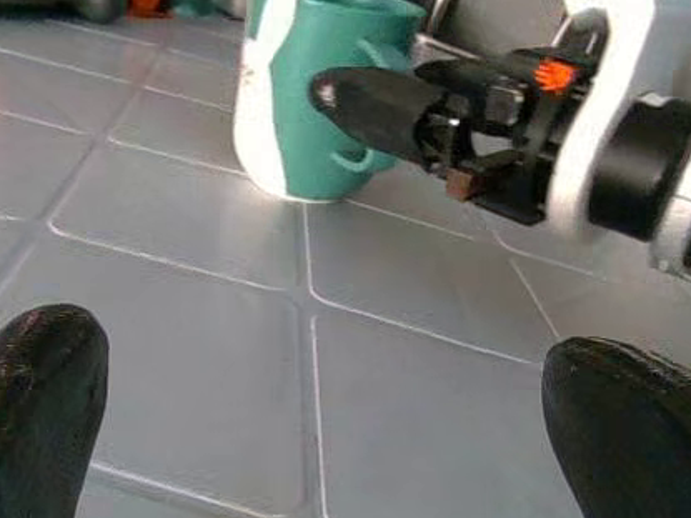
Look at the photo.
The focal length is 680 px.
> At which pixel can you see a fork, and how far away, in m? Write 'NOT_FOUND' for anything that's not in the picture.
NOT_FOUND
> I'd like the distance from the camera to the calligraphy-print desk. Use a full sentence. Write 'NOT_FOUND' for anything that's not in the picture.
NOT_FOUND
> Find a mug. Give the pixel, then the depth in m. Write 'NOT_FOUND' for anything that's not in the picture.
[293, 127], 0.314 metres
